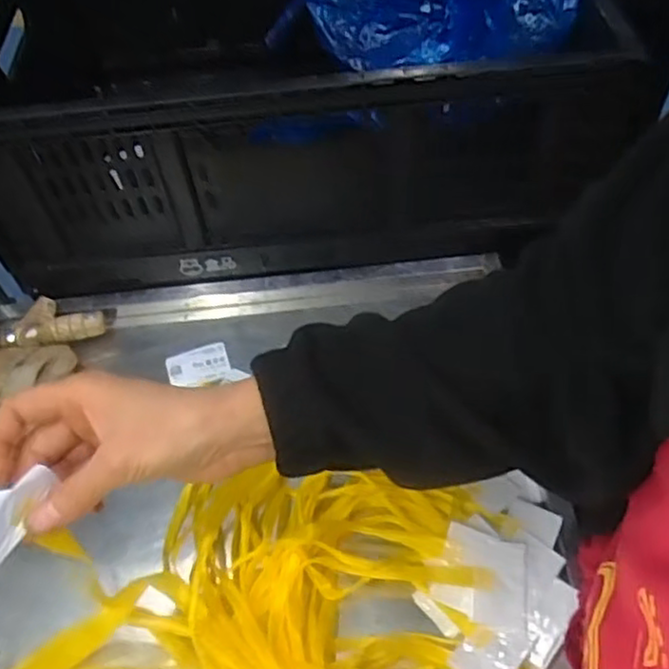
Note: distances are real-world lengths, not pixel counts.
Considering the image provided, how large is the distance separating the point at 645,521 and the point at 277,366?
20.3 centimetres

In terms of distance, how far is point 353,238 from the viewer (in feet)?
2.269

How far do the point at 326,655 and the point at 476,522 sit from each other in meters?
0.155

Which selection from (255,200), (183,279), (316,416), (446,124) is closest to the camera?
(316,416)

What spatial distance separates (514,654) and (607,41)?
49.2 centimetres

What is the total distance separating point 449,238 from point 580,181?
0.137 m

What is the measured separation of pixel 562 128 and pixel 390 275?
22.1cm

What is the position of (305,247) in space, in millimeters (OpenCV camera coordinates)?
(-30, -90, 697)

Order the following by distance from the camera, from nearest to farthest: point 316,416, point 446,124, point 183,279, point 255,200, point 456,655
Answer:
point 316,416 → point 456,655 → point 446,124 → point 255,200 → point 183,279

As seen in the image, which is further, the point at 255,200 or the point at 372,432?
the point at 255,200

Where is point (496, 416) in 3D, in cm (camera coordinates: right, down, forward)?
(8.7, 4.4, 37.0)

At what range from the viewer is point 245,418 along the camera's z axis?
0.378 metres

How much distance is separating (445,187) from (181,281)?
0.288 m

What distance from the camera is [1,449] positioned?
383 millimetres

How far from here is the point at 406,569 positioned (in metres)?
0.539

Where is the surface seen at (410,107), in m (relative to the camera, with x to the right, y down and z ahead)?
(0.063, -0.189, 0.557)

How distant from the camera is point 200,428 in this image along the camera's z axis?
0.372 metres

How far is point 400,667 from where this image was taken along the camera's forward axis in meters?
0.516

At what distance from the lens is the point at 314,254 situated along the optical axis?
0.703m

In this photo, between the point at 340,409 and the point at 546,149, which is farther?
the point at 546,149

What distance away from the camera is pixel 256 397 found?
382 millimetres

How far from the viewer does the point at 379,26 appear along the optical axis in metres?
0.681

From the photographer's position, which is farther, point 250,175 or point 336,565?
point 250,175
